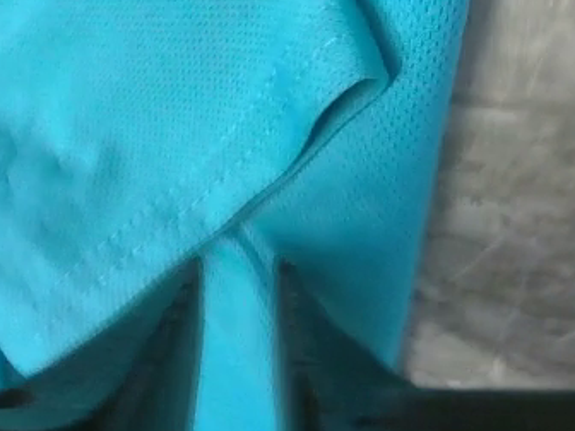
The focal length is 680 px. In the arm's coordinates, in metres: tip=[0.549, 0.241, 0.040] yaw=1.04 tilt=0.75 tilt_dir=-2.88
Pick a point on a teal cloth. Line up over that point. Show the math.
Teal cloth: at (137, 26)
Spot straight below the gripper: (253, 264)
Offset right in the image: about -0.027 m
Offset up in the image: about 0.052 m
Image right, in the arm's axes = (cos(yaw), sin(yaw)) = (cos(1.04), sin(1.04)) = (0.506, 0.862)
Image up, in the arm's axes = (-sin(yaw), cos(yaw)) = (-0.862, 0.506)
Move = offset right * image right + offset up * image up = -0.027 * (0.506, 0.862) + 0.052 * (-0.862, 0.506) = (-0.058, 0.003) m
Target = tip + move = (0.549, 0.241) + (-0.058, 0.003) = (0.491, 0.244) m
Distance to move = sqrt((-0.058)^2 + 0.003^2) = 0.058 m
Already lined up (within 0.02 m)? 0.058 >= 0.02, so no
